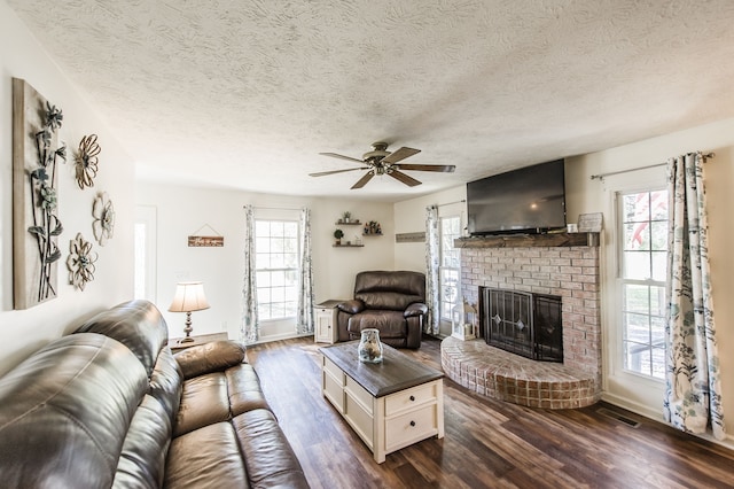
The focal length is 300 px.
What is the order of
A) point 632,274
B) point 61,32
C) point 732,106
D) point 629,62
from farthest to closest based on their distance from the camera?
1. point 632,274
2. point 732,106
3. point 629,62
4. point 61,32

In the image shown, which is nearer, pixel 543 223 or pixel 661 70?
pixel 661 70

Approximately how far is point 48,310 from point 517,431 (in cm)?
316

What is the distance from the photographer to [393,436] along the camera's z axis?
2213 mm

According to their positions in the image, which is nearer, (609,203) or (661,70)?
(661,70)

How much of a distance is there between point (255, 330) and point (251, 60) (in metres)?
4.07

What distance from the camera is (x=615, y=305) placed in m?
2.88

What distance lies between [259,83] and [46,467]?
1745 mm

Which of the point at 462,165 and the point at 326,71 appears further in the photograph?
the point at 462,165

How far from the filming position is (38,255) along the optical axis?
1.27 metres

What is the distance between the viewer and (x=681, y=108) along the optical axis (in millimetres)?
2057

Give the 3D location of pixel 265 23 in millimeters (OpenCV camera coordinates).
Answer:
(-422, -917, 1252)

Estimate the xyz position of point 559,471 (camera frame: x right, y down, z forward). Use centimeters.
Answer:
(128, 151, 201)

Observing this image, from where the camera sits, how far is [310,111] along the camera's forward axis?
205 centimetres

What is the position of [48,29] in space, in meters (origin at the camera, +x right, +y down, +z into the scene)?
(-1.35, -0.91, 1.27)

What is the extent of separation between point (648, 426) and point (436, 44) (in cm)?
334

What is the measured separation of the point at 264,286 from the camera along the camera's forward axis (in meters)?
4.98

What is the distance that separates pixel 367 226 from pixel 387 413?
3.91m

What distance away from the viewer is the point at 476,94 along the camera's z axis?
184 cm

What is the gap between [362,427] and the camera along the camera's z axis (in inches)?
93.1

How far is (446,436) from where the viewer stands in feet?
7.87

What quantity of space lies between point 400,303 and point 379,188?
1.91 metres

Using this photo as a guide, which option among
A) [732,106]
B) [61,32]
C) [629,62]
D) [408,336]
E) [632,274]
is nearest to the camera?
[61,32]
